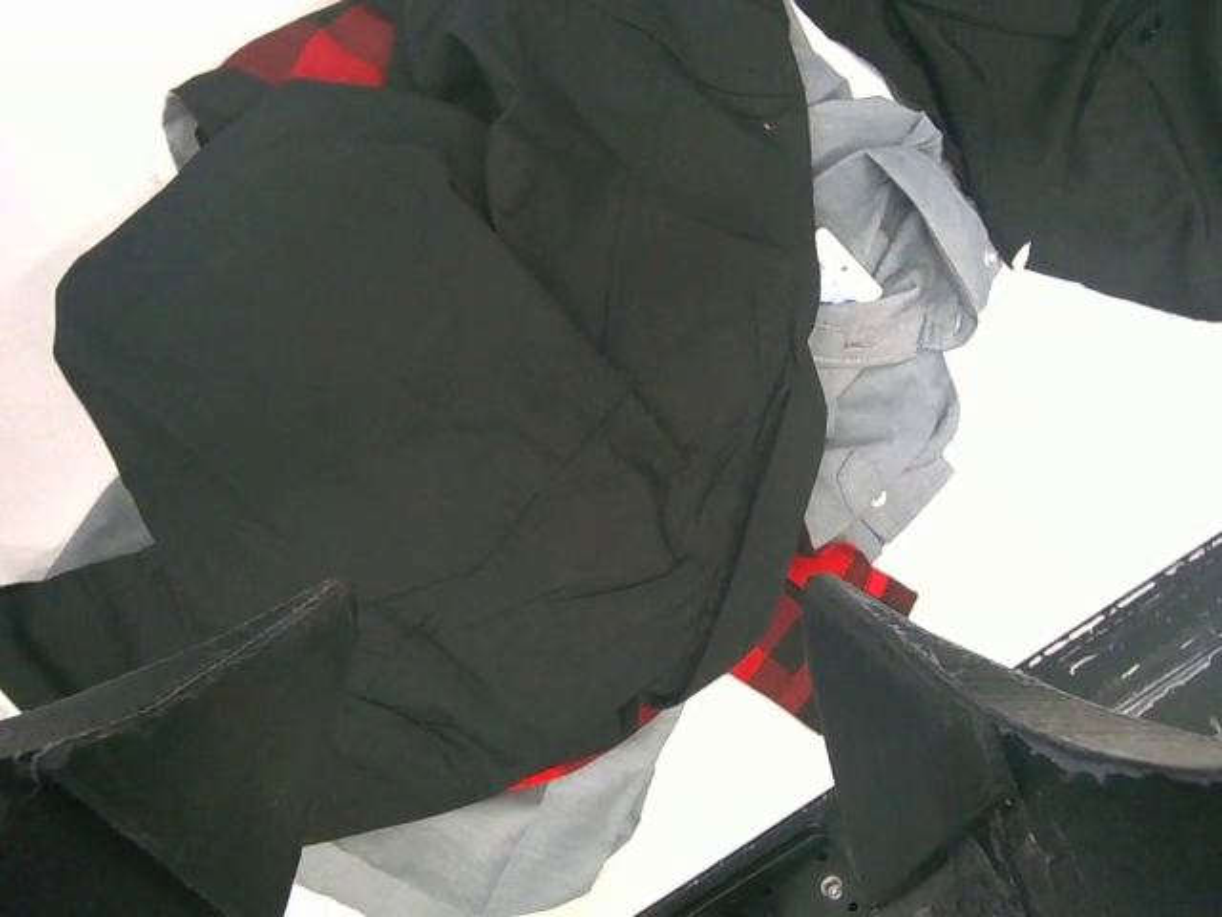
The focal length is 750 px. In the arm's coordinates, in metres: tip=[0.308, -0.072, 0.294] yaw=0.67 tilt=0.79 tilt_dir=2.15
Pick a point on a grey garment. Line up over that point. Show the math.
Grey garment: at (888, 199)
Where the gripper would land: (559, 504)
Gap right in the image ≈ 0.178 m
Gap up in the image ≈ 0.157 m
Image right, in the arm's axes = (cos(yaw), sin(yaw)) = (cos(0.67), sin(0.67)) = (0.784, 0.621)
Image up, in the arm's axes = (-sin(yaw), cos(yaw)) = (-0.621, 0.784)
Move = gap right * image right + gap up * image up = 0.178 * (0.784, 0.621) + 0.157 * (-0.621, 0.784) = (0.042, 0.234) m
Goal = tip + move = (0.308, -0.072) + (0.042, 0.234) = (0.350, 0.162) m
Length of the move = sqrt(0.042^2 + 0.234^2) = 0.238 m
Lined up before the move (within 0.02 m)? 0.238 >= 0.02, so no
